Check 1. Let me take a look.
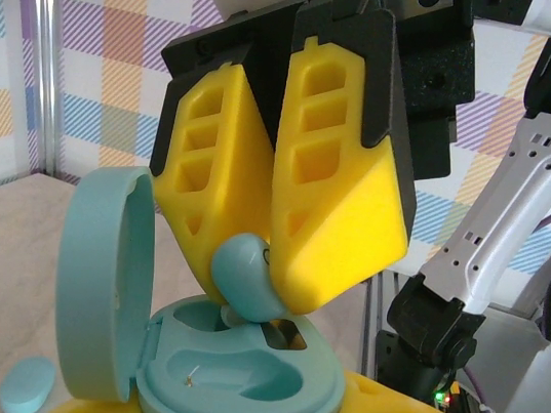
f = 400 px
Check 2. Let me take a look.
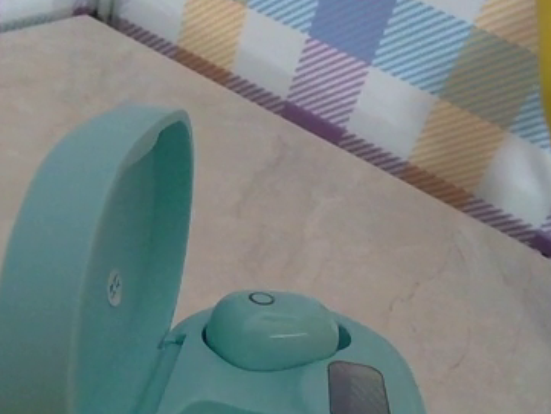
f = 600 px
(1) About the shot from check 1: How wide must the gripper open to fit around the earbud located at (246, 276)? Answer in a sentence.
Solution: From the image, the width of the earbud located at (246, 276) is estimated at 11 mm.
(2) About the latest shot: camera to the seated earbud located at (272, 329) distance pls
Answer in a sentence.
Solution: The seated earbud located at (272, 329) sits 92 mm from the camera.
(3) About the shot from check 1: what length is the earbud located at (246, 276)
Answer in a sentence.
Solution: A ruler laid along the earbud located at (246, 276) would read about 19 mm.
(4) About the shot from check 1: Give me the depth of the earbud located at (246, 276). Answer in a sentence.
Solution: In camera coordinates, the earbud located at (246, 276) has a depth of 83 mm.
